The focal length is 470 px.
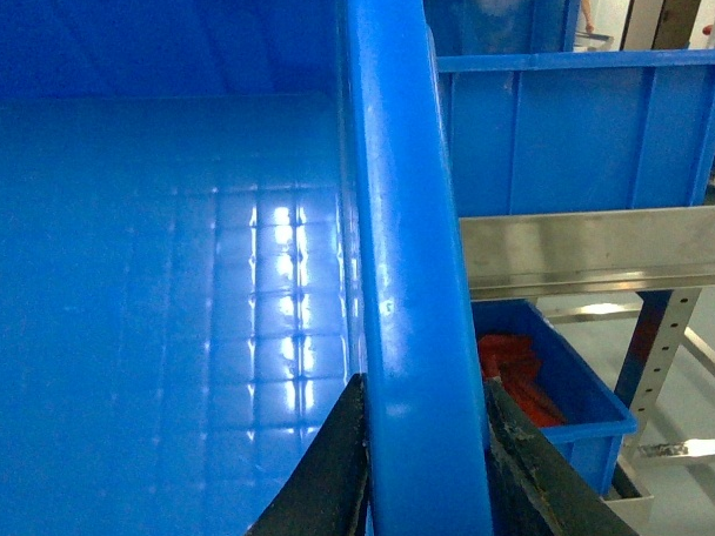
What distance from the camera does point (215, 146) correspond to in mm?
268

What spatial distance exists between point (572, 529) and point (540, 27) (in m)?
0.940

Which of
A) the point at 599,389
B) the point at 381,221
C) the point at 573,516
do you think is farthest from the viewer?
the point at 599,389

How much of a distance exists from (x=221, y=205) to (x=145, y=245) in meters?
0.044

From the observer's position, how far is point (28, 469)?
0.698ft

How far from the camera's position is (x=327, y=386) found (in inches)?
8.85

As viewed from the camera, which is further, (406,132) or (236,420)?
(236,420)

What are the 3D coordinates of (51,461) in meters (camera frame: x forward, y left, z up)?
(0.215, 0.138, -0.087)

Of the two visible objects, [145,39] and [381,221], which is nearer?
[381,221]

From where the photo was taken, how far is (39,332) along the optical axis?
236 millimetres

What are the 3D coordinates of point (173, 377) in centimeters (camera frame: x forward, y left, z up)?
(22.6, 8.7, -5.2)

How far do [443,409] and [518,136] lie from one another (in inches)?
18.31

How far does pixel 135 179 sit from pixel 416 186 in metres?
0.226

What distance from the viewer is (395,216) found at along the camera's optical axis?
83 mm

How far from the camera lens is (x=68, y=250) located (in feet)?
0.826

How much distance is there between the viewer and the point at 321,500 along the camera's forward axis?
0.066 m

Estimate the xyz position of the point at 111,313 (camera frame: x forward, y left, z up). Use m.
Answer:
(0.238, 0.122, -0.023)

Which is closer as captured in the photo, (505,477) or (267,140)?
(505,477)

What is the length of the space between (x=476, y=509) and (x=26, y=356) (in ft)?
0.790

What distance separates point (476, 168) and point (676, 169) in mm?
221

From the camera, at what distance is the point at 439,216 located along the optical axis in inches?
3.25

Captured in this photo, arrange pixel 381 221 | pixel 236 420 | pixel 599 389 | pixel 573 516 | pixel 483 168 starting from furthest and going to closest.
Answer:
pixel 599 389 > pixel 483 168 > pixel 236 420 > pixel 381 221 > pixel 573 516

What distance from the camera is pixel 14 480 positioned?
0.689ft
